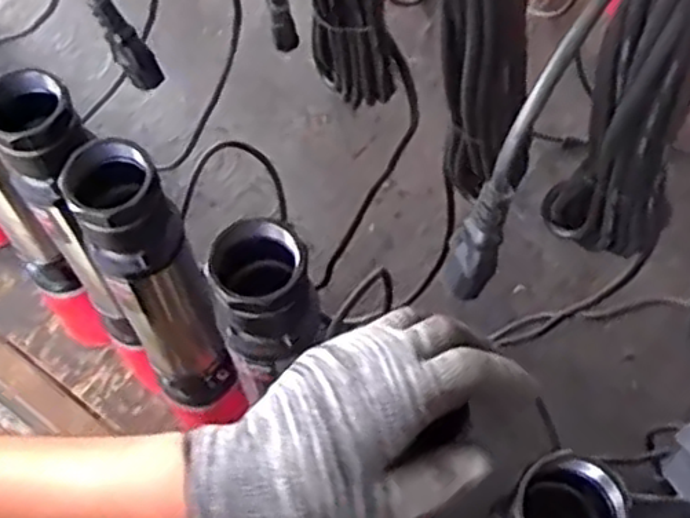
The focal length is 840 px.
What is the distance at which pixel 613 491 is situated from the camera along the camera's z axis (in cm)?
39.1

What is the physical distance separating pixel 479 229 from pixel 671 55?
128 millimetres

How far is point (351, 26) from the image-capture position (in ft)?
1.834

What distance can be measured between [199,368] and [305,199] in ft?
1.123

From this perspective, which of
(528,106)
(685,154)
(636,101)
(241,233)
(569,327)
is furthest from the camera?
(685,154)

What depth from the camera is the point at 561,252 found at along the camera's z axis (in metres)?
0.935

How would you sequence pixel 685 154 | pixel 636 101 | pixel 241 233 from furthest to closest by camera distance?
pixel 685 154 → pixel 241 233 → pixel 636 101

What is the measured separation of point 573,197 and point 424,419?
0.240 meters

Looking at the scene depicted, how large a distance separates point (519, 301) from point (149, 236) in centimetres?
52.5

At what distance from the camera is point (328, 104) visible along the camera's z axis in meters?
1.059

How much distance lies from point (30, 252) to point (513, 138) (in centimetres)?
52.7

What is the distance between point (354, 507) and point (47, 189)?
1.051ft

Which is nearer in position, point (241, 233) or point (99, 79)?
point (241, 233)

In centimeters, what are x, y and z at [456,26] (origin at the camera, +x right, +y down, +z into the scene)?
(6.0, -12.4, 45.2)

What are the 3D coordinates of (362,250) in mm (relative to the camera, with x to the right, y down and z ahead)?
(21, -10, 970)

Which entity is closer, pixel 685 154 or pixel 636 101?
pixel 636 101

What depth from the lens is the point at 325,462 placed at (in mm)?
374

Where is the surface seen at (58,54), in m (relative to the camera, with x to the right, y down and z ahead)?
(-0.380, -0.271, 1.111)

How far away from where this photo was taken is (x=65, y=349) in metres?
0.906

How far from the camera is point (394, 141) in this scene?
101.3cm

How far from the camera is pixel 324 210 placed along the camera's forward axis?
0.983 meters

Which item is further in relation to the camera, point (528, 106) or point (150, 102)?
point (150, 102)

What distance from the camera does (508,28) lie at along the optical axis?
445 millimetres
